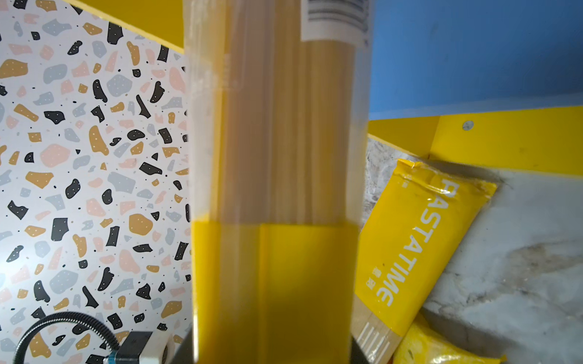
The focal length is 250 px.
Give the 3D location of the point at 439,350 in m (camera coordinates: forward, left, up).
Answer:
(0.229, -0.122, -0.131)

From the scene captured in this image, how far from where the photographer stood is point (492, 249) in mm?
235

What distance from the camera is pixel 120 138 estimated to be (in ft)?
2.074

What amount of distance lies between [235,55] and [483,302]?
0.906 feet

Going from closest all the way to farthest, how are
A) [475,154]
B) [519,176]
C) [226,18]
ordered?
[226,18] → [519,176] → [475,154]

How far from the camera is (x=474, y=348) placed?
0.232 meters

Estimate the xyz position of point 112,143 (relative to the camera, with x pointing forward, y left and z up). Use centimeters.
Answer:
(62.5, 48.9, 9.9)

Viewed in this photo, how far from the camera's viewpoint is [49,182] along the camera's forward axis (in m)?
0.574

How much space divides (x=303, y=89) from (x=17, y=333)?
929 mm

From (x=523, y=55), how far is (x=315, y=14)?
0.358ft

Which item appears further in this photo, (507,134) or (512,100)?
(507,134)

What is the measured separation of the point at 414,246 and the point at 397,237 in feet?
0.057

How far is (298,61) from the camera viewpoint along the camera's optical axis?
2.36 inches

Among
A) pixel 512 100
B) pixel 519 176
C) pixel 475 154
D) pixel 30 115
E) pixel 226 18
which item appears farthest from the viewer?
pixel 30 115

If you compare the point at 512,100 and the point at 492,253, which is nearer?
the point at 512,100

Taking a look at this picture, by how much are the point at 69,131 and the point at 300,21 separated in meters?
0.782

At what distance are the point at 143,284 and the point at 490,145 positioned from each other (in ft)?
2.657

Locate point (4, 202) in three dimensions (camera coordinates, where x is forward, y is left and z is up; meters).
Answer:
(0.540, 0.697, -0.046)

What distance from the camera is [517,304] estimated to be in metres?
0.215

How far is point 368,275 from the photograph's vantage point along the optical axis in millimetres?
282

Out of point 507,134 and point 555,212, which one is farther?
point 507,134

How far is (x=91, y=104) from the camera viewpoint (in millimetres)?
595

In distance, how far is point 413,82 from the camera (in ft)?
0.529
